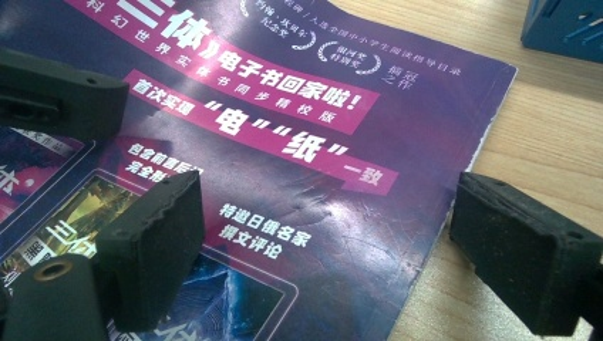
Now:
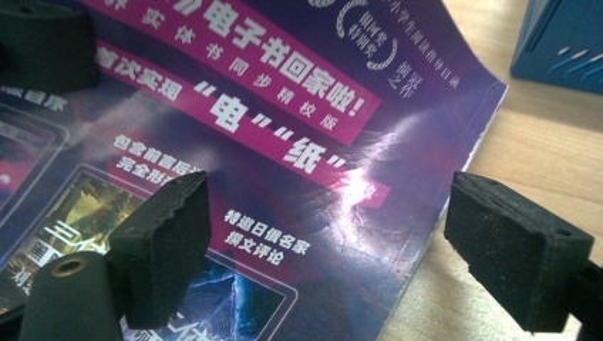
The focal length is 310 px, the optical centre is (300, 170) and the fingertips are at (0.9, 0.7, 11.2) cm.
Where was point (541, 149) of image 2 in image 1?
[556, 125]
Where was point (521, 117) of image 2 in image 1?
[534, 90]
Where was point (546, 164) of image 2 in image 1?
[563, 140]
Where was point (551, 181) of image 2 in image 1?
[568, 159]
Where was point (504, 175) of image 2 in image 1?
[518, 153]
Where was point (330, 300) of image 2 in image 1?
[335, 297]
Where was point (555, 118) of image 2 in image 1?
[571, 91]
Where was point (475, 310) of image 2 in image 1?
[491, 301]
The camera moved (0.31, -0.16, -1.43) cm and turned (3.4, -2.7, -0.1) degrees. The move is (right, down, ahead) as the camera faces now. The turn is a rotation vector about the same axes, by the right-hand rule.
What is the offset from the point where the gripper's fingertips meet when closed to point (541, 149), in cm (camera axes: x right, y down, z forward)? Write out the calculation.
Match in image 1: (556, 125)
Lens distortion: small
Without the rotation = (556, 125) rotated by (-3.4, 2.7, 0.1) degrees = (580, 143)
Disparity in x = 580 - 541 = 39 px
Pixels from centre = 580 - 300 = 280 px
Depth = (focal length * move right - pixels from centre * move ahead) / disparity = (310 * 0.31 - 280 * (-1.43)) / 39 = (96.1 - (-400.4)) / 39 = 496.5 / 39 = 12.7 cm
Right of the camera = (x - centre x) * depth / focal length = (541 - 300) * 12.7 / 310 = 9.9 cm
Down from the camera = (y - centre y) * depth / focal length = (149 - 170) * 12.7 / 310 = -0.9 cm
From the fingertips = (right, down, depth) - fingertips = (9.9, -0.9, 12.7) - (0.9, 0.7, 11.2) = (9.0, -1.6, 1.5) cm
If I closed now, would that point be between the fingertips? no
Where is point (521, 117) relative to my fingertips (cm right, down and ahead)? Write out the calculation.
Match in image 1: (534, 90)
Lens distortion: small
Without the rotation = (534, 90) rotated by (-3.4, 2.7, 0.1) degrees = (554, 107)
Disparity in x = 554 - 521 = 33 px
Pixels from centre = 554 - 300 = 254 px
Depth = (focal length * move right - pixels from centre * move ahead) / disparity = (310 * 0.31 - 254 * (-1.43)) / 33 = (96.1 - (-363.22)) / 33 = 459.32 / 33 = 13.9 cm
Right of the camera = (x - centre x) * depth / focal length = (521 - 300) * 13.9 / 310 = 9.9 cm
Down from the camera = (y - centre y) * depth / focal length = (117 - 170) * 13.9 / 310 = -2.4 cm
From the fingertips = (right, down, depth) - fingertips = (9.9, -2.4, 13.9) - (0.9, 0.7, 11.2) = (9.0, -3.1, 2.7) cm
If I closed now, would that point be between the fingertips? no
